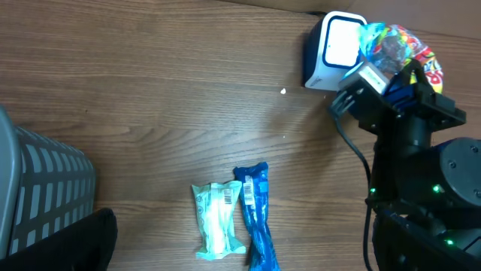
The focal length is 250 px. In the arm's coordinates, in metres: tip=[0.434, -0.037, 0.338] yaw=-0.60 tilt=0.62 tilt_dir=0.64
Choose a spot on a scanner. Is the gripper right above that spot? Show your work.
Scanner: at (334, 41)
Where the gripper would land: (196, 179)
Gap right in the picture ≈ 0.228 m
Gap up in the picture ≈ 0.242 m
Picture right, in the arm's axes = (cos(yaw), sin(yaw)) = (cos(-0.60), sin(-0.60)) = (0.825, -0.565)
Picture up, in the arm's axes = (-sin(yaw), cos(yaw)) = (0.565, 0.825)
Move = gap right · picture right + gap up · picture up = 0.228 · (0.825, -0.565) + 0.242 · (0.565, 0.825) = (0.325, 0.071) m
Target = tip + move = (0.434, -0.037) + (0.325, 0.071) = (0.759, 0.034) m
Distance to move = √(0.325² + 0.071²) = 0.333 m
Lined up (within 0.02 m)? 0.333 ≥ 0.02, so no
